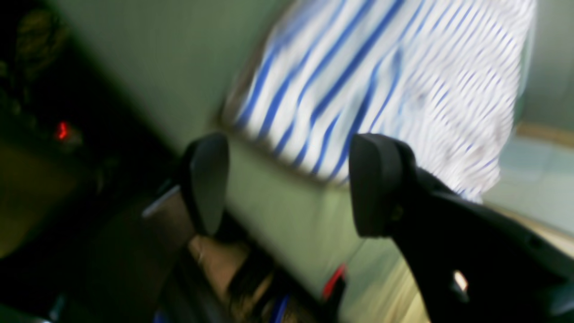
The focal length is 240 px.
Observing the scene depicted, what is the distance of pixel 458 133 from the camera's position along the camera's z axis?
0.358 m

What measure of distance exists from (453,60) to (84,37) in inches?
13.51

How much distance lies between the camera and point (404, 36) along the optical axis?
216 mm

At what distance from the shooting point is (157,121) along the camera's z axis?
0.112 metres

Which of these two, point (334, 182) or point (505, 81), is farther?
point (505, 81)

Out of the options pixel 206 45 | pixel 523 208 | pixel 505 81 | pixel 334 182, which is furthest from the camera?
pixel 523 208

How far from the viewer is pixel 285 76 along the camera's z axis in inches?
5.82

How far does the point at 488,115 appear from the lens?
40.9 cm

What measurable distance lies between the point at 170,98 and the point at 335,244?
0.653 feet

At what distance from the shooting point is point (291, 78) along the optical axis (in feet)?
0.495

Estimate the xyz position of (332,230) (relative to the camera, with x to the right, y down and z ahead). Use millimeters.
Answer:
(39, 64, 233)

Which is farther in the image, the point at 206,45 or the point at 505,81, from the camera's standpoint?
the point at 505,81

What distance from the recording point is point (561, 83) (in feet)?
1.900

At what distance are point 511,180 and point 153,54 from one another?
88.5 centimetres

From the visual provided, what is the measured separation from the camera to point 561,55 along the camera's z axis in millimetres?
546

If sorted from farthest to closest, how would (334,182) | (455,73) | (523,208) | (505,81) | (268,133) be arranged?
(523,208) → (505,81) → (455,73) → (334,182) → (268,133)

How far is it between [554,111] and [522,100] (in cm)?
7.7

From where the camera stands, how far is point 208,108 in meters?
0.125

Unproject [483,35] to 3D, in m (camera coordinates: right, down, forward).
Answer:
(0.261, -0.174, 0.327)

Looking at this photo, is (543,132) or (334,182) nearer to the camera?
(334,182)

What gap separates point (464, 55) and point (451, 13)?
2.77 inches

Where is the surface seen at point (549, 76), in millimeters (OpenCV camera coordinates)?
(636, -215, 588)

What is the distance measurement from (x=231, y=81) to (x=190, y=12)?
0.113 ft
